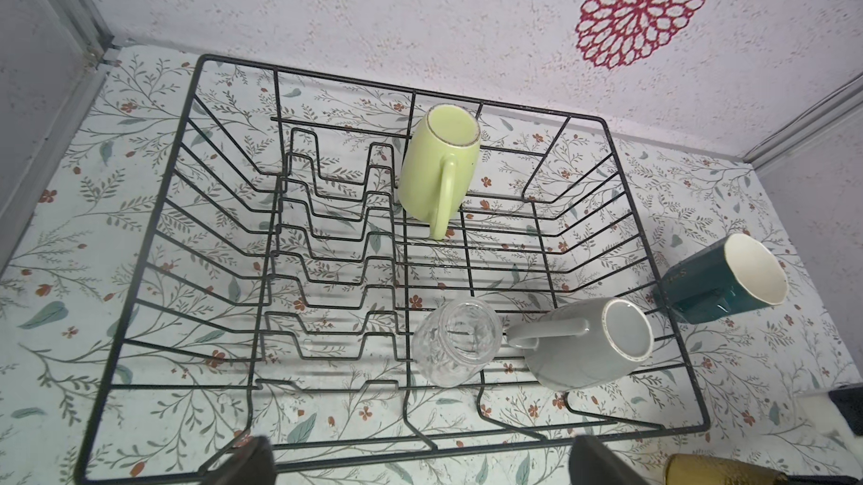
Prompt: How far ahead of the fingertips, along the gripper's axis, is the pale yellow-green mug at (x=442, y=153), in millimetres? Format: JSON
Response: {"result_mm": 266}

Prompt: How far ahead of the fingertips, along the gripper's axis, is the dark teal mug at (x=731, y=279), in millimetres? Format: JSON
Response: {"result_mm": 246}

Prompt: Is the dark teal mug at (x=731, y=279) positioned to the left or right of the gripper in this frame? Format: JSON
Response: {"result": "right"}

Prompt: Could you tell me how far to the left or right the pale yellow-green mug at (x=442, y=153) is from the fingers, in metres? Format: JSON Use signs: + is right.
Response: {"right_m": 0.019}

